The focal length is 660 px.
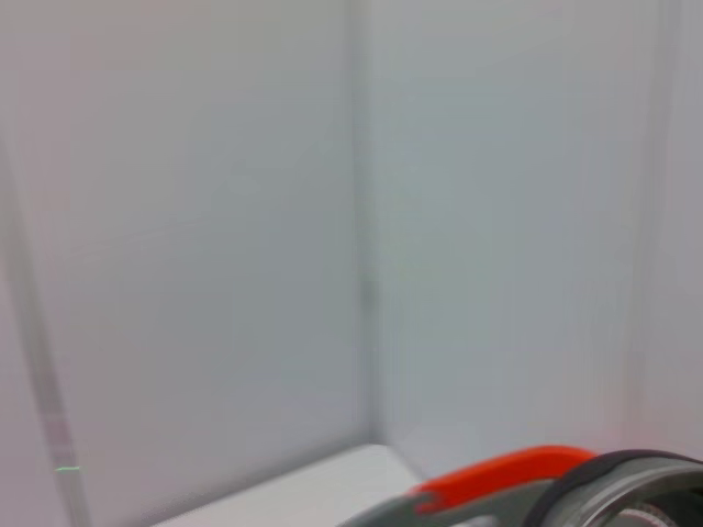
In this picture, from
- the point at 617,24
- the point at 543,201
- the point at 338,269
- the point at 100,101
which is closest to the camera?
the point at 617,24

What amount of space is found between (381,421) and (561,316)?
358 mm

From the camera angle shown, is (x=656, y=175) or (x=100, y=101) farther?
(x=100, y=101)

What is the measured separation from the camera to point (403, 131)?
683mm

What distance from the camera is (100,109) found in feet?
2.145

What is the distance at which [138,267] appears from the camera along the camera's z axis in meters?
0.709

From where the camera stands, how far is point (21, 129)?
63.4cm

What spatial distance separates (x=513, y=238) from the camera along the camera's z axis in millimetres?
592

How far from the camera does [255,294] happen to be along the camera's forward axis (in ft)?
2.510

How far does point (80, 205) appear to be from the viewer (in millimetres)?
671

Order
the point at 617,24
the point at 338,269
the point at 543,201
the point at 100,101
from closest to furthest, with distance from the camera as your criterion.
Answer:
the point at 617,24 → the point at 543,201 → the point at 100,101 → the point at 338,269

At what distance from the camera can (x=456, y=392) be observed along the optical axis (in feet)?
2.314

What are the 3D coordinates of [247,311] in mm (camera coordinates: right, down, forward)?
(-128, 52, 767)

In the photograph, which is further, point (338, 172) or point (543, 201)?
point (338, 172)

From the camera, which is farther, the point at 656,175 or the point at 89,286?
the point at 89,286

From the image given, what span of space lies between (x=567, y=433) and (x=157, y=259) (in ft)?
1.456

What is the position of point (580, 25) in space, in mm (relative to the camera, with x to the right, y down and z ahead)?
(159, -172, 480)

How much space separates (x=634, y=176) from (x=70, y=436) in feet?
2.046

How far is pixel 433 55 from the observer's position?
62.3 centimetres

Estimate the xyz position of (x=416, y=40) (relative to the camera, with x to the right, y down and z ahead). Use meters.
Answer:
(0.056, -0.215, 0.636)

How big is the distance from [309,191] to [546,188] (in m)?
0.294

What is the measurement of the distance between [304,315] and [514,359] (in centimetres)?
27.3

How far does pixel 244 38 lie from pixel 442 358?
392mm
